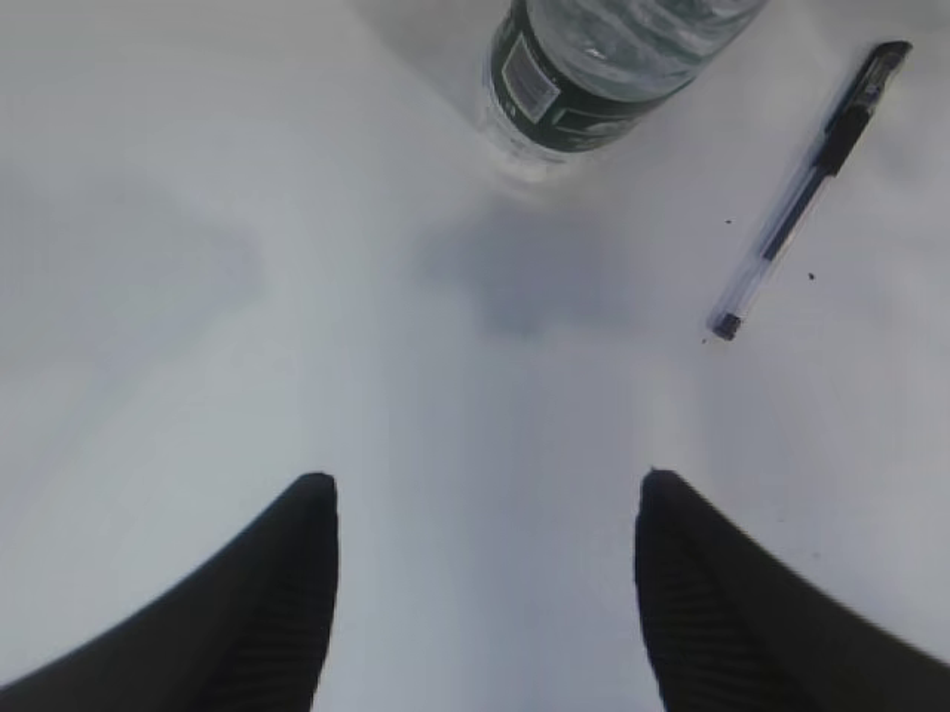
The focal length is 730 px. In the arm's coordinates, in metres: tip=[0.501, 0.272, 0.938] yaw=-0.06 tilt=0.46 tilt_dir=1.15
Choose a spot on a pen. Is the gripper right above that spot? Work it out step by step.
Pen: pixel (849, 122)
Going straight down, the gripper lands at: (409, 438)
Gap right in the image ≈ 0.182 m
Gap up in the image ≈ 0.131 m
Image right, in the arm's axes = (cos(yaw), sin(yaw)) = (cos(-0.06), sin(-0.06)) = (0.998, -0.060)
Image up, in the arm's axes = (-sin(yaw), cos(yaw)) = (0.060, 0.998)
Move = gap right × image right + gap up × image up = 0.182 × (0.998, -0.060) + 0.131 × (0.060, 0.998) = (0.189, 0.120) m
New position = tip + move = (0.501, 0.272) + (0.189, 0.120) = (0.690, 0.392) m
Distance to move = √(0.189² + 0.120²) = 0.224 m
Lined up (within 0.02 m)? 0.224 ≥ 0.02, so no
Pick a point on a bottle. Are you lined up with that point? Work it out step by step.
Bottle: pixel (579, 67)
Going straight down, the gripper lands at: (409, 438)
Gap right in the image ≈ 0.039 m
Gap up in the image ≈ 0.109 m
Image right, in the arm's axes = (cos(yaw), sin(yaw)) = (cos(-0.06), sin(-0.06)) = (0.998, -0.060)
Image up, in the arm's axes = (-sin(yaw), cos(yaw)) = (0.060, 0.998)
Move = gap right × image right + gap up × image up = 0.039 × (0.998, -0.060) + 0.109 × (0.060, 0.998) = (0.045, 0.106) m
New position = tip + move = (0.501, 0.272) + (0.045, 0.106) = (0.546, 0.378) m
Distance to move = √(0.045² + 0.106²) = 0.115 m
Lined up (within 0.02 m)? 0.115 ≥ 0.02, so no
